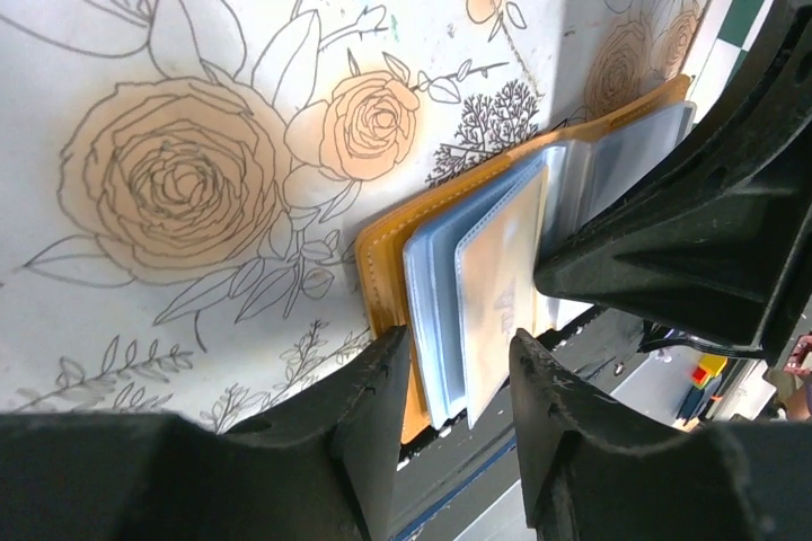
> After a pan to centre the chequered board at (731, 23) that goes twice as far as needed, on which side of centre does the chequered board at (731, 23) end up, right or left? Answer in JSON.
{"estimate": "left"}
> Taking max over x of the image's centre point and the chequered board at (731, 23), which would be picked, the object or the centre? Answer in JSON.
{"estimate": "the object"}
